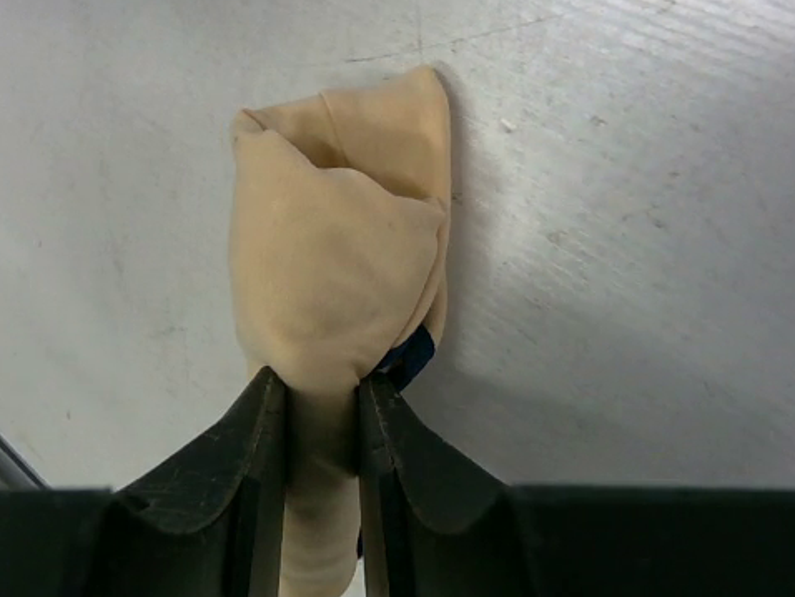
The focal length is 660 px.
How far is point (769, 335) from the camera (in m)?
0.121
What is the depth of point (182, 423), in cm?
21.6
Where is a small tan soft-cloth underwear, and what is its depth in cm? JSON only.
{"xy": [341, 197], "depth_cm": 12.8}
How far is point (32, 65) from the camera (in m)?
0.214
